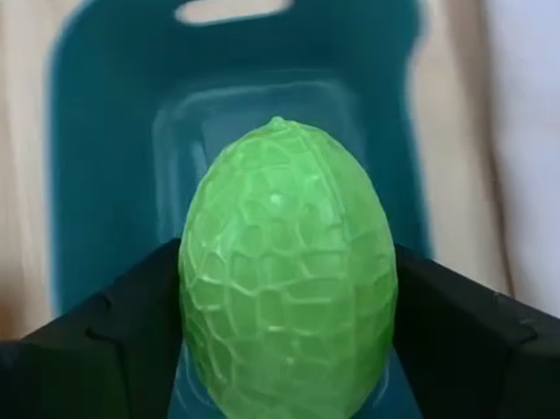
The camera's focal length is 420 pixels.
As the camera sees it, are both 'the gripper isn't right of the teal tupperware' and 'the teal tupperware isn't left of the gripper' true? no
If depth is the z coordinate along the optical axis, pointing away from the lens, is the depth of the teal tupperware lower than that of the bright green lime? no
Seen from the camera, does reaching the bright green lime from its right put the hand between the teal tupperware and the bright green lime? no
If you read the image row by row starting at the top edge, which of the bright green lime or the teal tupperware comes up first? the teal tupperware
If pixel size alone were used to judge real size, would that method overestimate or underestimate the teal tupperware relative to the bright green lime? underestimate
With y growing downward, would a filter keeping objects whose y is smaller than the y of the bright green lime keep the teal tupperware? yes
